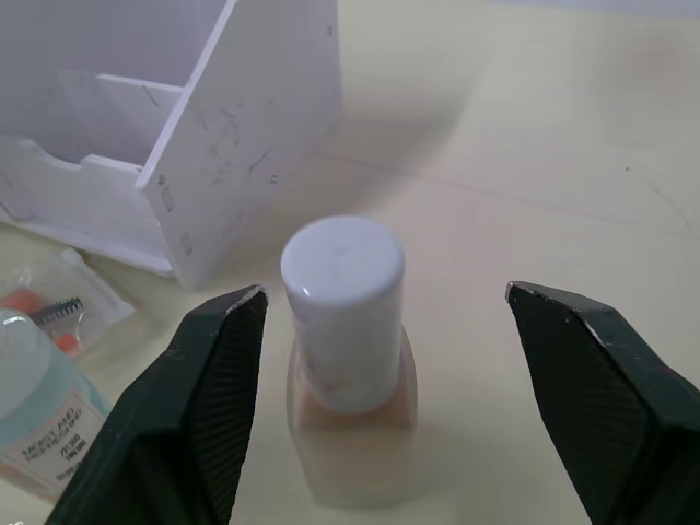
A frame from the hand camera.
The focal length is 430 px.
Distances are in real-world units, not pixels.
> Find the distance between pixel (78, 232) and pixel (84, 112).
7.1 cm
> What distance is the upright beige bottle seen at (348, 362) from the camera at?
9.0 cm
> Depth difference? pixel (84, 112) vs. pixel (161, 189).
6.5 cm
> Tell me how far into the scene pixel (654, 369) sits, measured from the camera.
6.2 cm
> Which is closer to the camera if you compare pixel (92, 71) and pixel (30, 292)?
pixel (30, 292)
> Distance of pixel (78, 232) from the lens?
22.9 cm
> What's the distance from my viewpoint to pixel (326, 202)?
26.3 cm
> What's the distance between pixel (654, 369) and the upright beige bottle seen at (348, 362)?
5.3 cm
